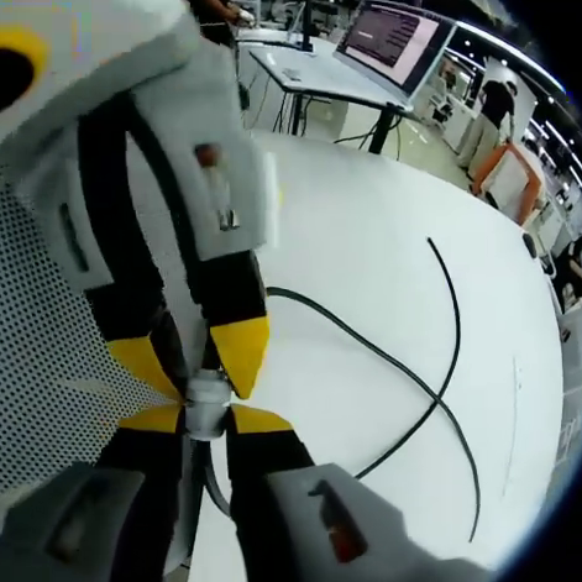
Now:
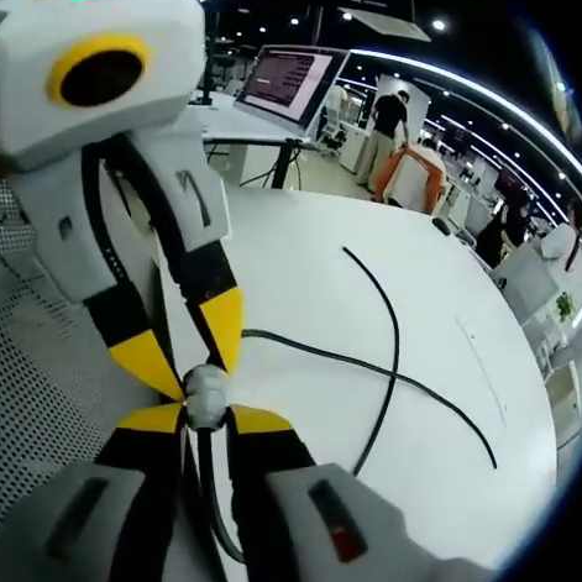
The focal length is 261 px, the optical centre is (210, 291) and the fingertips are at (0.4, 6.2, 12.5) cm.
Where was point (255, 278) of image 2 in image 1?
[329, 248]
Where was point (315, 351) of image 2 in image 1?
[370, 347]
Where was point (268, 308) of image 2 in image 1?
[334, 285]
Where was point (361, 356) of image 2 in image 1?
[415, 367]
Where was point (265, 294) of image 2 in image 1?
[336, 268]
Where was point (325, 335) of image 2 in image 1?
[385, 333]
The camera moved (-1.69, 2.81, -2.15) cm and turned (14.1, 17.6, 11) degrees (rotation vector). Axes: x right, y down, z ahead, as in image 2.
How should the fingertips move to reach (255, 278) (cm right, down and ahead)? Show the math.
Same point in image 1: (329, 248)
Lens distortion: too large to triangulate
Estimated depth ≈ 35.7 cm
Right of the camera = (x - centre x) · depth / focal length = (255 - 210) · 35.7 / 261 = 6.2 cm
Down from the camera = (y - centre y) · depth / focal length = (278 - 291) · 35.7 / 261 = -1.8 cm
From the fingertips = (right, down, depth) - fingertips = (6.2, -1.8, 35.7) - (0.4, 6.2, 12.5) = (5.8, -8.0, 23.2) cm
Would the fingertips close on that exact spot? no
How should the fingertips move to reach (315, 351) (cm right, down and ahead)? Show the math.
Same point in image 1: (370, 347)
Lens distortion: noticeable, but triangulation still works here
Corrected for the turn = (370, 347) rotated by (-14.1, -17.6, -11) degrees = (294, 383)
Shift in y = 383 - 351 = 32 px
Pixels from centre = 383 - 291 = 92 px
Depth = (focal length · move down - pixels from centre · move ahead) / shift = (261 · 2.81 - 92 · (-2.15)) / 32 = (733.41 - (-197.8)) / 32 = 931.21 / 32 = 29.1 cm
Right of the camera ≈ 12.6 cm
Down from the camera ≈ 7.2 cm
From the fingertips = (right, down, depth) - fingertips = (12.6, 7.2, 29.1) - (0.4, 6.2, 12.5) = (12.2, 1.0, 16.6) cm
Would the fingertips close on that exact spot? no
